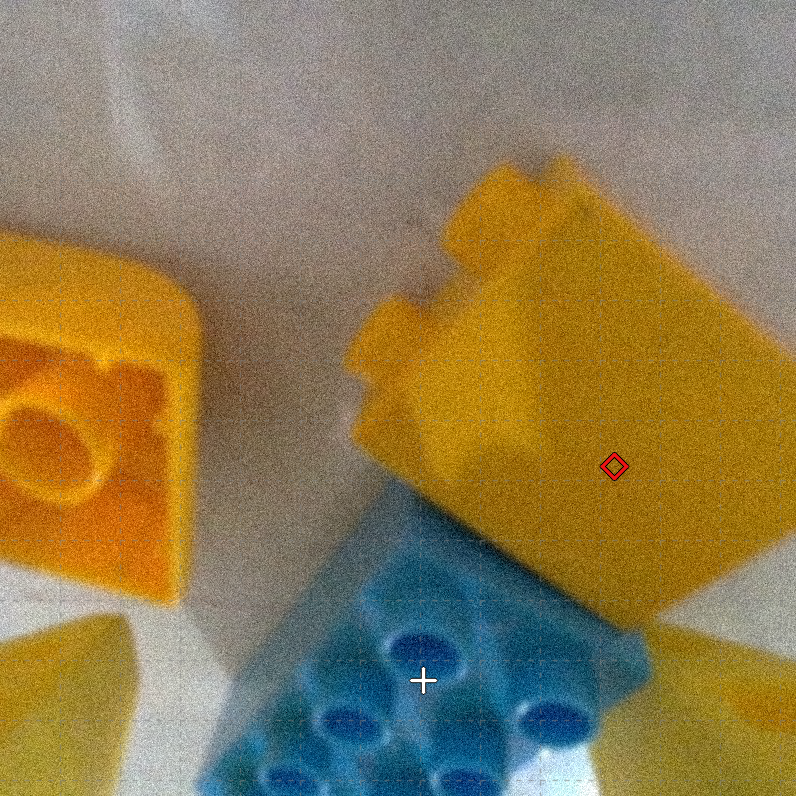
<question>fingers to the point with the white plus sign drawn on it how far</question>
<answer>2.7 centimetres, roughly.</answer>
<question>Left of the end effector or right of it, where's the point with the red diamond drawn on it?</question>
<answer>Right, that's it.</answer>
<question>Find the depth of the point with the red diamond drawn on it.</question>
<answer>Roughly 6.1 centimetres.</answer>
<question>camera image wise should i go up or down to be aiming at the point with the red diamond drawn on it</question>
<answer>Camera frame says up.</answer>
